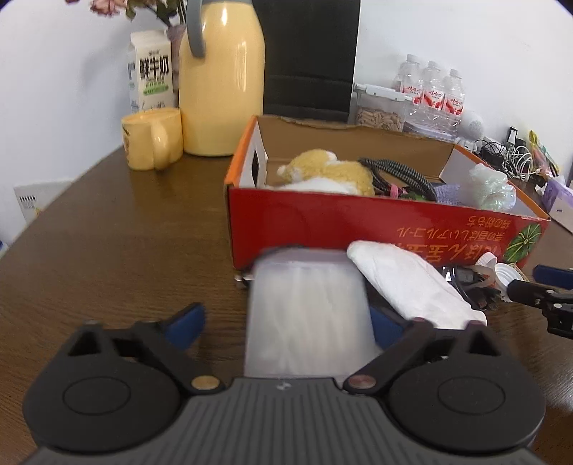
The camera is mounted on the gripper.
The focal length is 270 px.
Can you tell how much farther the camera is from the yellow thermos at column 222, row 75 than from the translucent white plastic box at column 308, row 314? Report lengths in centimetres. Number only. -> 19.6
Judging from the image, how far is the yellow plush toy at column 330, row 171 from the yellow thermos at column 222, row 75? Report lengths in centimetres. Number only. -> 23.2
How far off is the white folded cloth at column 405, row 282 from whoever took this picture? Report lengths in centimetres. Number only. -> 14.3
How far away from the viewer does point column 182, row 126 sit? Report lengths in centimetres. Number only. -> 37.9
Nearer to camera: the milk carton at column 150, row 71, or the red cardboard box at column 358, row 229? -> red cardboard box
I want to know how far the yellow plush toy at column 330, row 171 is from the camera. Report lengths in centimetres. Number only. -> 23.0
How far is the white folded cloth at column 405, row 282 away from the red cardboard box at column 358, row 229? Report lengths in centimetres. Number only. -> 5.1
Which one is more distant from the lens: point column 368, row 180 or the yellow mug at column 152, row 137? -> yellow mug at column 152, row 137
